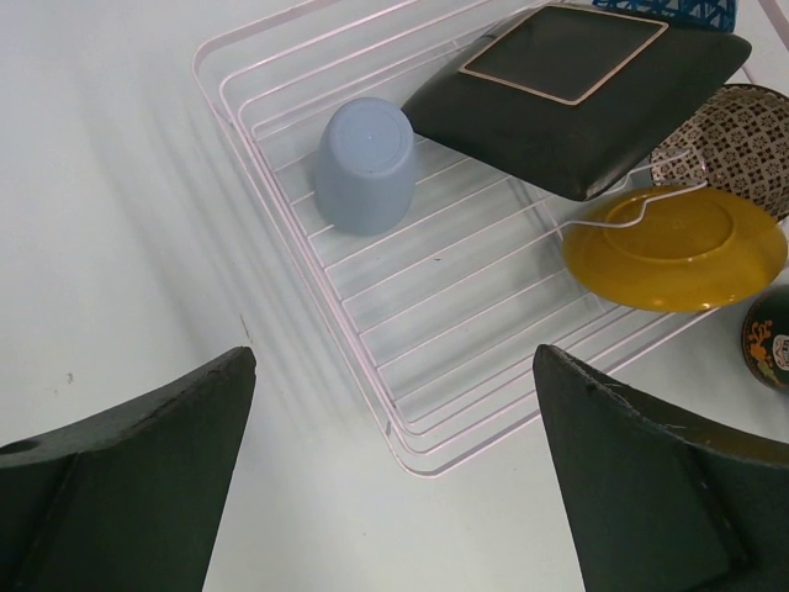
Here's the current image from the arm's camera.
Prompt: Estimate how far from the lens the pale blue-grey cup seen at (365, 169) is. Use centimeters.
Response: 29.6

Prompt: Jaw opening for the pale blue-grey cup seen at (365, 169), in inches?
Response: 2.6

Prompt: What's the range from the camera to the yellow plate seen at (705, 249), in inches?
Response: 13.2

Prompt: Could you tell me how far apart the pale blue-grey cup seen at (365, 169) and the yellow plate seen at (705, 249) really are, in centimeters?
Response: 24.4

